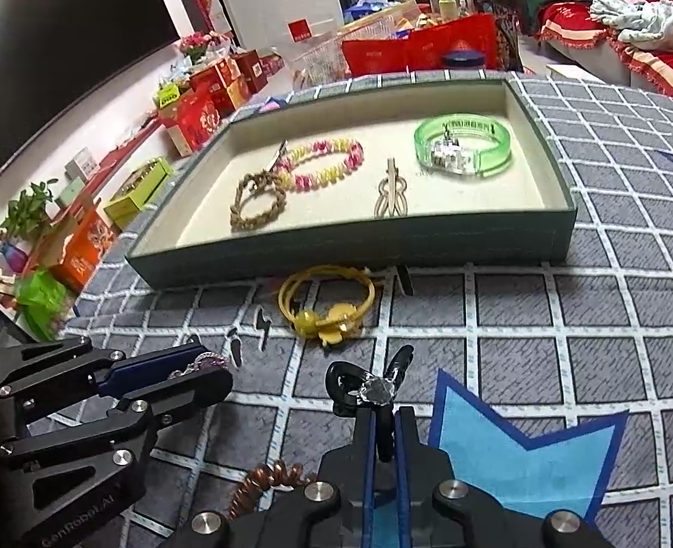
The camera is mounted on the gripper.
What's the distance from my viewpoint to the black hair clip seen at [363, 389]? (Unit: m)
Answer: 0.114 metres
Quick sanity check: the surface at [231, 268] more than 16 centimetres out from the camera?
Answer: Yep
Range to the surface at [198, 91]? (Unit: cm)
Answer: 213.3 centimetres
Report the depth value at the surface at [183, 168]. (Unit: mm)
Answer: 422 millimetres
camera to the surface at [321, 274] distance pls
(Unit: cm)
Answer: 21.5 centimetres
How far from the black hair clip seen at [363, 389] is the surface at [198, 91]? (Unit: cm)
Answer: 258.5 centimetres
